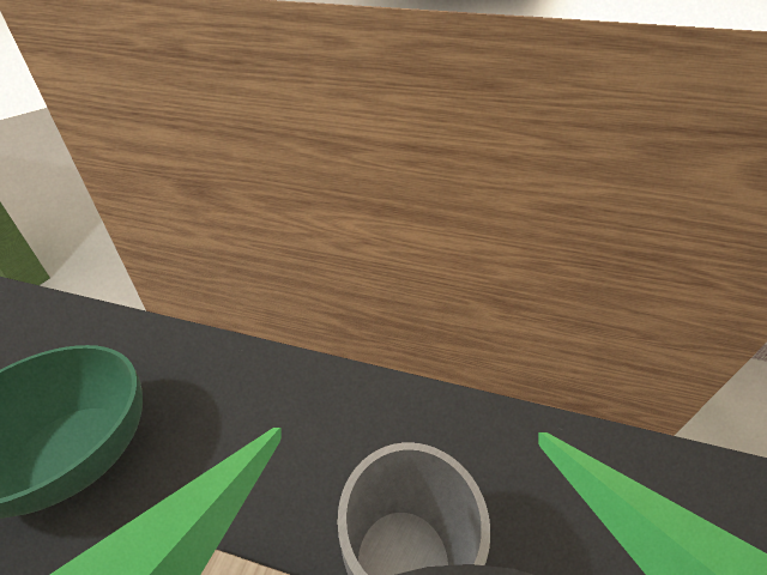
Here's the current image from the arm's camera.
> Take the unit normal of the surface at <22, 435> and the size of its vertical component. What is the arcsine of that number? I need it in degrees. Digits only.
47
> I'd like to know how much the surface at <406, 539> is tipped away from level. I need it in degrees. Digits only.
0
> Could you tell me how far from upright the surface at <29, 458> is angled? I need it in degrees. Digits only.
90
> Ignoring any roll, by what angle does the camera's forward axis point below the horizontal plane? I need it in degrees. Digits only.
39
